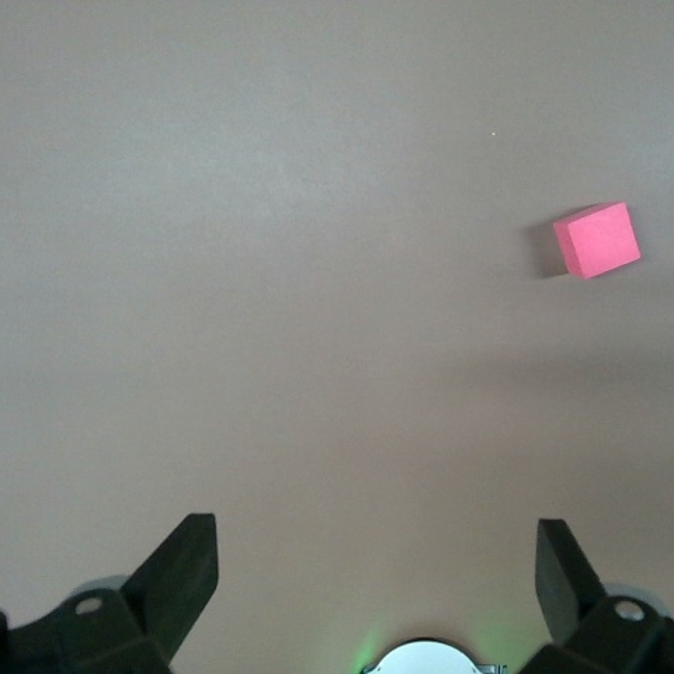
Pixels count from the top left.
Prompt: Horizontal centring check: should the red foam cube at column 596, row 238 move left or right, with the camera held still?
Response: left

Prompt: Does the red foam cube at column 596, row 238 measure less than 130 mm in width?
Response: yes

